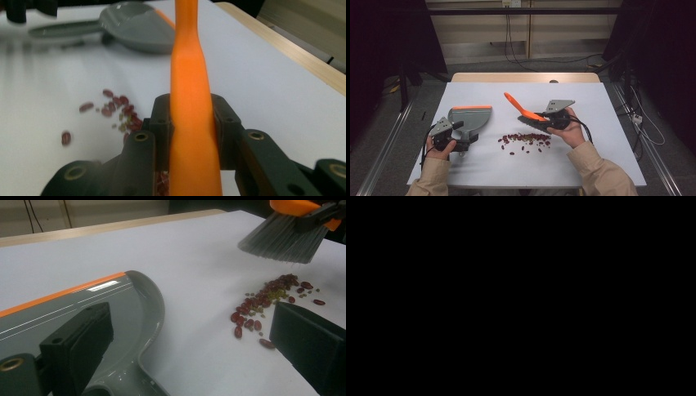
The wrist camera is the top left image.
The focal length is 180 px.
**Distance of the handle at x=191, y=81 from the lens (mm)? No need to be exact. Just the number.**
87

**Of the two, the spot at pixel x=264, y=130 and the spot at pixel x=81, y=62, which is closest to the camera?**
spot at pixel x=264, y=130

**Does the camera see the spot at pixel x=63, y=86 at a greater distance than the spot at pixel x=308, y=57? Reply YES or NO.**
NO

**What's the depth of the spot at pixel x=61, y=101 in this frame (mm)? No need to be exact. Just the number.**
226

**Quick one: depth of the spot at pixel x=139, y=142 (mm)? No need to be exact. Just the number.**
67

